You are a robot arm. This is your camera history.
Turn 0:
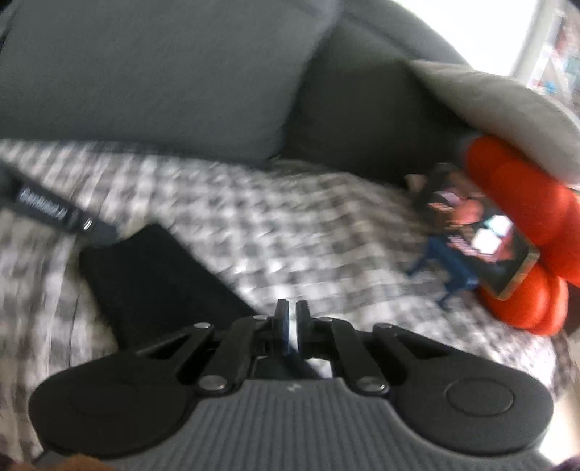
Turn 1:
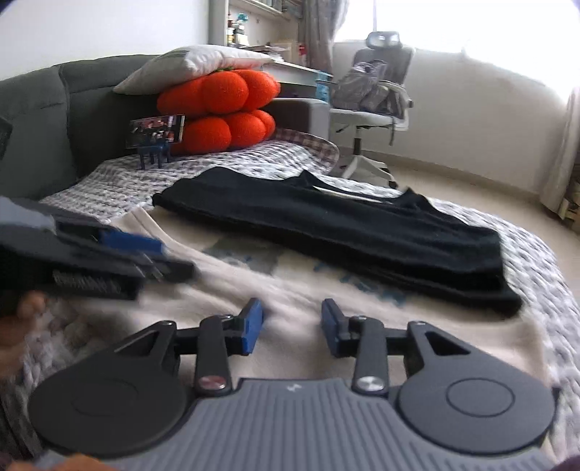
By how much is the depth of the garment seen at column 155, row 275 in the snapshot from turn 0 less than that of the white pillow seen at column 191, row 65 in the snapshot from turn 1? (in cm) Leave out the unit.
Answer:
34.9
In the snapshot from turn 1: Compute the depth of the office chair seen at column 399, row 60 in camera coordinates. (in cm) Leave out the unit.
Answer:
133.1
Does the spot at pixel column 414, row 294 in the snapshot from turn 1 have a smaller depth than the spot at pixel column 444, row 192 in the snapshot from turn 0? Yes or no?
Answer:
yes
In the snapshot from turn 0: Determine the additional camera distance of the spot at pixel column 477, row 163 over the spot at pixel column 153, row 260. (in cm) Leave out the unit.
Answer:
13.2
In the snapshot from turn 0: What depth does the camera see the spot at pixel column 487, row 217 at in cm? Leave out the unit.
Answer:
23.2
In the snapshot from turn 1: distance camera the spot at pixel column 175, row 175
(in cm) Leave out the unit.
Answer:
49.9
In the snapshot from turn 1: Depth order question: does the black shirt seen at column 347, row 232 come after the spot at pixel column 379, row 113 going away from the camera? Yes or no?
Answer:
no
